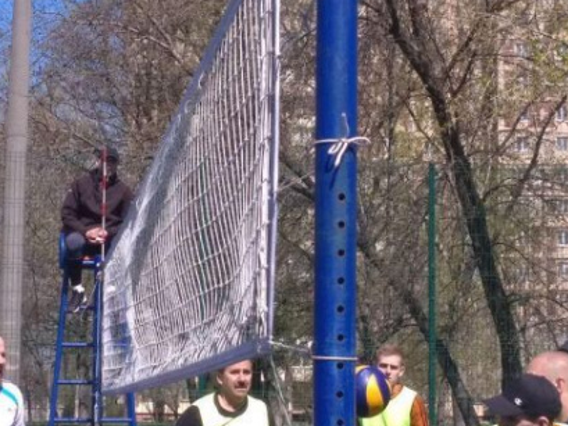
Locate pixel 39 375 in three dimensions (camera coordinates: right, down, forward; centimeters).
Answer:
(-314, 209, 1775)

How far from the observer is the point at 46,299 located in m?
20.9

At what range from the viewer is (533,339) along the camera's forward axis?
54.2 ft

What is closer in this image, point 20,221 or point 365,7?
point 20,221

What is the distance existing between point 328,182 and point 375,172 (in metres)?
13.0

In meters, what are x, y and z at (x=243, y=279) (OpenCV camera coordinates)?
(-0.13, 0.22, 4.50)

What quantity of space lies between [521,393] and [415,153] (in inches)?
699

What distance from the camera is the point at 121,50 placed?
24396mm

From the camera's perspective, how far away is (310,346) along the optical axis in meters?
4.28

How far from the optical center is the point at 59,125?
2559 centimetres

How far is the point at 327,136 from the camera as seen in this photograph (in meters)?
4.16

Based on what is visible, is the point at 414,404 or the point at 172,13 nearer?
the point at 414,404

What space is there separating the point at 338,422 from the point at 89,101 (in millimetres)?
21808

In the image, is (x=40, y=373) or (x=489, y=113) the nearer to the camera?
(x=40, y=373)

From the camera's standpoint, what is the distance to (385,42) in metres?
21.7

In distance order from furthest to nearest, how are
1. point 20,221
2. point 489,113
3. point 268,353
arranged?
point 489,113
point 20,221
point 268,353

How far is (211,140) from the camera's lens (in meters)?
5.80

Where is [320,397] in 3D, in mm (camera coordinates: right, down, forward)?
(108, 552, 4140)

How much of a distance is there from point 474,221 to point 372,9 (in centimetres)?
528

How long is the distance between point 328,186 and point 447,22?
18.2 meters

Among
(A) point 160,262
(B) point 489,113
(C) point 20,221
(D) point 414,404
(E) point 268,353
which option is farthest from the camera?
(B) point 489,113

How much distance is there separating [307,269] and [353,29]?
12.3 metres

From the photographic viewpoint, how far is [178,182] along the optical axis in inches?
270
